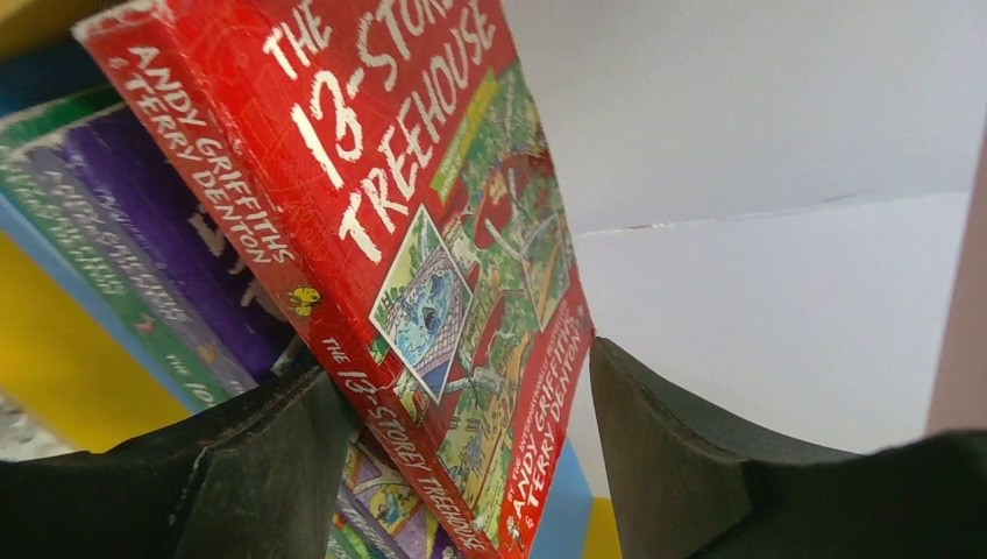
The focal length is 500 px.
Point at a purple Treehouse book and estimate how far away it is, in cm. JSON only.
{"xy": [139, 189], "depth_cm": 10.1}
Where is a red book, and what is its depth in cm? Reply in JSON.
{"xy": [338, 113], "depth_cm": 10.8}
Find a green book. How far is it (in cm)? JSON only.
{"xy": [32, 122], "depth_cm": 9.3}
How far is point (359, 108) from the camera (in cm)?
11.4
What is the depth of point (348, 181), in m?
0.109
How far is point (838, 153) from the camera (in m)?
0.536
